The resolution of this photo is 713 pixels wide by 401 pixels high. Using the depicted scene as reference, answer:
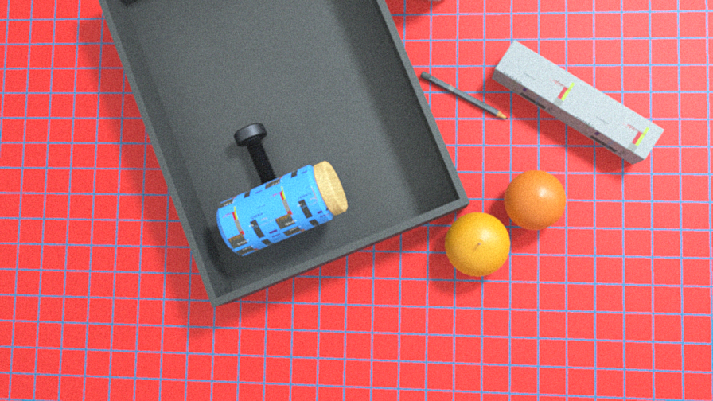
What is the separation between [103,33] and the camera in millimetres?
877

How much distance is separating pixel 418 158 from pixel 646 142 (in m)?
0.25

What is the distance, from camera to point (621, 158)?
80.2 centimetres

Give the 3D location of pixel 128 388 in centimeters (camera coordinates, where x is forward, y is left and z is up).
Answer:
(83.9, 27.3, -22.6)

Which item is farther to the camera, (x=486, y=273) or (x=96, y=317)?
(x=96, y=317)

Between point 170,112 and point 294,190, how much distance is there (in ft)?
0.74

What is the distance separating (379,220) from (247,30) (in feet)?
0.93

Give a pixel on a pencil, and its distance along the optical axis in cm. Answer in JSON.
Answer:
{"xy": [461, 95], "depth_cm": 81.8}

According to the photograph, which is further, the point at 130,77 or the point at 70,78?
the point at 70,78

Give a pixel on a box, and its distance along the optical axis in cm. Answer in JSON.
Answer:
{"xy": [577, 103], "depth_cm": 76.8}

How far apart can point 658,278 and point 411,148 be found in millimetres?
315

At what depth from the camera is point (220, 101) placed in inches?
33.54

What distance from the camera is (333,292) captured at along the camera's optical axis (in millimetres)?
823

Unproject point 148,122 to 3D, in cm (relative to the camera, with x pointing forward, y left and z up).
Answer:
(78.3, 23.3, 8.7)

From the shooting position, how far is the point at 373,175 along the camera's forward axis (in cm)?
82.6

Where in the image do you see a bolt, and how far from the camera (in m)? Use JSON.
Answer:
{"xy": [256, 149], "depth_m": 0.816}

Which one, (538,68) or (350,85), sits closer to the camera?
(538,68)

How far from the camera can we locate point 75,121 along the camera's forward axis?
2.860 feet

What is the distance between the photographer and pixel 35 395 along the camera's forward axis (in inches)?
33.46

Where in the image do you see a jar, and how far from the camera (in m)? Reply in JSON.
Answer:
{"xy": [281, 208], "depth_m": 0.738}

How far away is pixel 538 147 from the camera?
2.666ft
